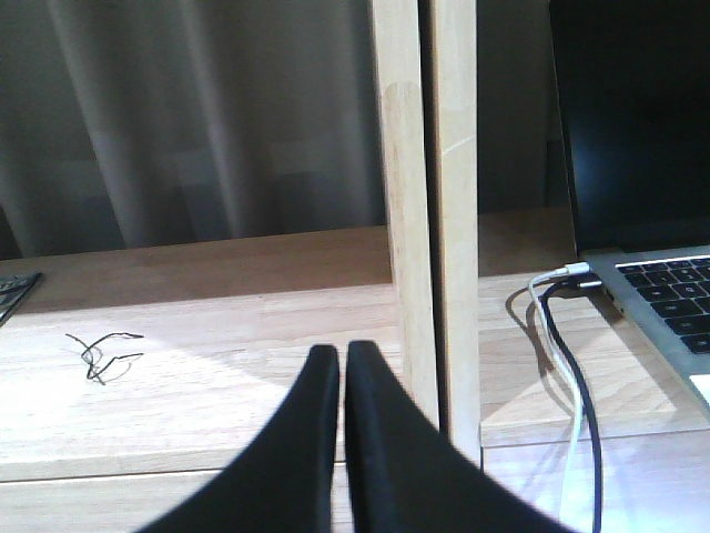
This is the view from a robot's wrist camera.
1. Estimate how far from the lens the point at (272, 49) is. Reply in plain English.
Close to 60.0 cm.
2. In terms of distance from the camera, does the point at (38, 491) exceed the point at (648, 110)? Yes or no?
No
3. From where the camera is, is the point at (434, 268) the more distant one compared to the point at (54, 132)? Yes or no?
No
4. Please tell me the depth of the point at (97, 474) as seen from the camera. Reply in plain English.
It's 34.2 cm away.
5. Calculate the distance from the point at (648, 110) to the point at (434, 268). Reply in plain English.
Close to 29.0 cm.
